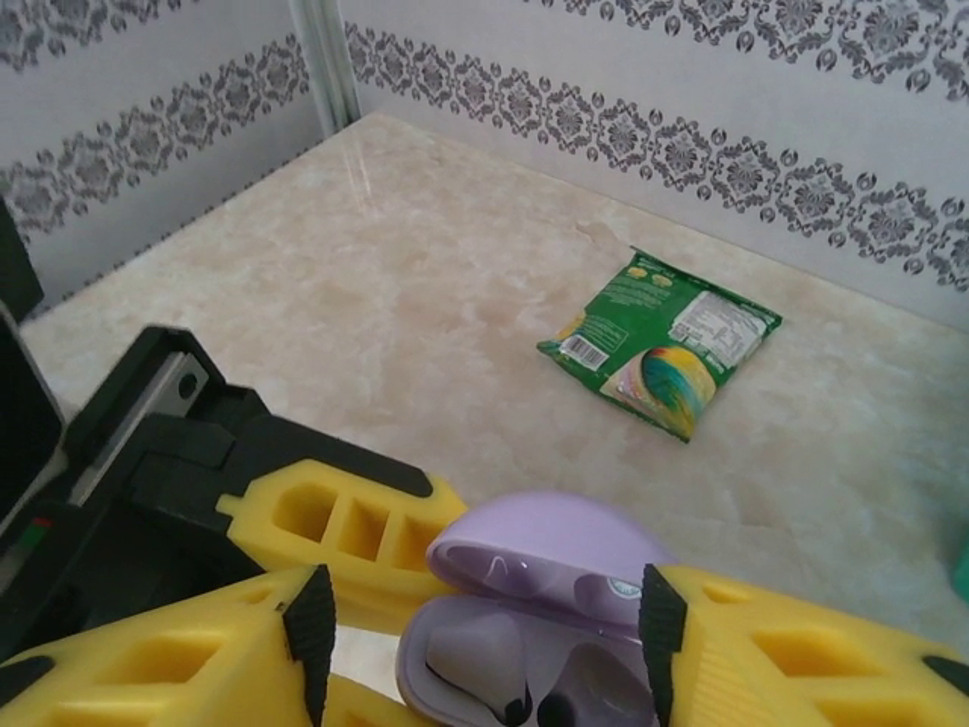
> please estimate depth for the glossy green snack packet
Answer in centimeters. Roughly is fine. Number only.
46
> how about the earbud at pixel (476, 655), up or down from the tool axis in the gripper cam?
down
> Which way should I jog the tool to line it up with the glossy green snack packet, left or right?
right
